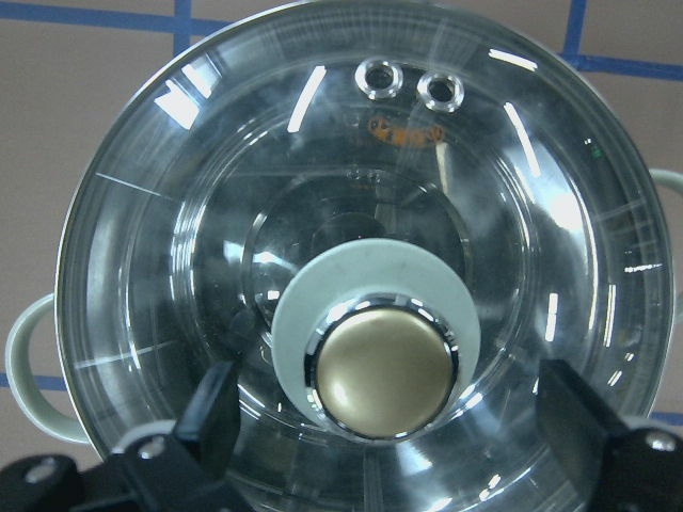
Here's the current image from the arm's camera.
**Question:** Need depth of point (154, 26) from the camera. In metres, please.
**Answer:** 0.30 metres

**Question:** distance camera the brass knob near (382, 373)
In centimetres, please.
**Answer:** 14 centimetres

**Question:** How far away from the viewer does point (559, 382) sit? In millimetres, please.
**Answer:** 128 millimetres

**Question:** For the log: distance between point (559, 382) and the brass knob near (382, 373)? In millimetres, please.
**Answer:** 46 millimetres

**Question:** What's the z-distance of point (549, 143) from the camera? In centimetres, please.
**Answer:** 19 centimetres

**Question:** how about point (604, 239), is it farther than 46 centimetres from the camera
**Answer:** no

